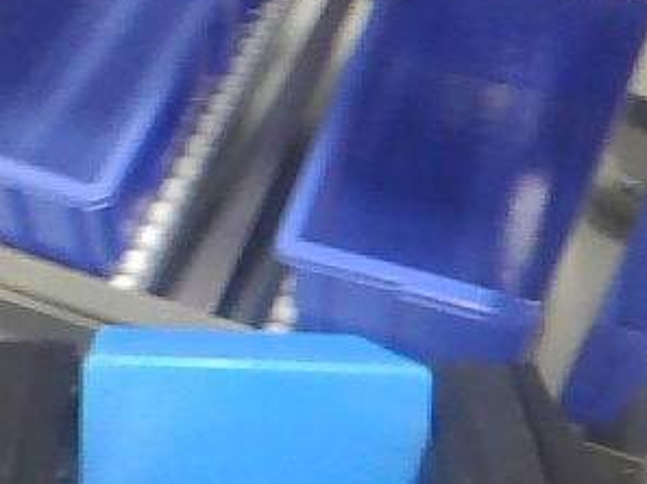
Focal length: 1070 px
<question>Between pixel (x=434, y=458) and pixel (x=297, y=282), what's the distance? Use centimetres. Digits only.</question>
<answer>87.0</answer>
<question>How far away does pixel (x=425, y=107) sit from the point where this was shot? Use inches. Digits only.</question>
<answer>50.3</answer>
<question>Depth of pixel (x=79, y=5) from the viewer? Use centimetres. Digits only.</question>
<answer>132.2</answer>
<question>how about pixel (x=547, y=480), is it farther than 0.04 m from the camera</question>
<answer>yep</answer>
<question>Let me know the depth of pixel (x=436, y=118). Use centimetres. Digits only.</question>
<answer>127.1</answer>
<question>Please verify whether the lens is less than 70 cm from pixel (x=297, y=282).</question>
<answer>nope</answer>
